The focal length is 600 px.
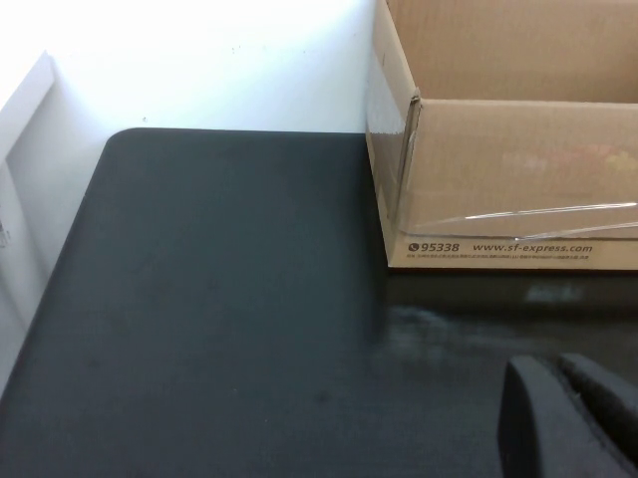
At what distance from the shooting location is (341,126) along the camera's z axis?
0.64 m

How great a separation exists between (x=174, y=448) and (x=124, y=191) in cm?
27.1

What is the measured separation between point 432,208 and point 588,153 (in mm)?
109

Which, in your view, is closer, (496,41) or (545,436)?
(545,436)

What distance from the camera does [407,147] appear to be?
41.0 centimetres

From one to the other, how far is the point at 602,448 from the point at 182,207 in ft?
1.59

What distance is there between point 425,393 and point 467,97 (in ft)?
1.09

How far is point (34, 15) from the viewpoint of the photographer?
1.808ft

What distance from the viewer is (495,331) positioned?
0.44 meters

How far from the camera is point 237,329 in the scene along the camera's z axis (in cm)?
43.1

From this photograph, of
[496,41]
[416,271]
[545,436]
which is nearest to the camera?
[545,436]

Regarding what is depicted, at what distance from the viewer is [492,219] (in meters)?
0.45

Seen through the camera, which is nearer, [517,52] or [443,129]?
[443,129]

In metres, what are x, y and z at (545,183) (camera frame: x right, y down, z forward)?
(0.162, -0.045, 0.426)

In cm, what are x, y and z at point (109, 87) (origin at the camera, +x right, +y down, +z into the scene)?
(-20.3, -15.8, 59.9)

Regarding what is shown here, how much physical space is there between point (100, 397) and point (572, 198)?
350 mm

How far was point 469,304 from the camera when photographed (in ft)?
1.51

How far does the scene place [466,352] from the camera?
0.43 metres

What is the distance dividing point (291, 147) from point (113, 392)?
1.056 feet

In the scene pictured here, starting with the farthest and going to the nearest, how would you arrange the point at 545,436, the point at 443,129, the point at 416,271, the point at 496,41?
the point at 496,41
the point at 416,271
the point at 443,129
the point at 545,436

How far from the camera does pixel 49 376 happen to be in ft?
1.29

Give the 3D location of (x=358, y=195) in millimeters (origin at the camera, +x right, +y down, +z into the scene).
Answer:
(40, -48, 562)

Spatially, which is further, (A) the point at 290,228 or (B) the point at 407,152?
(A) the point at 290,228
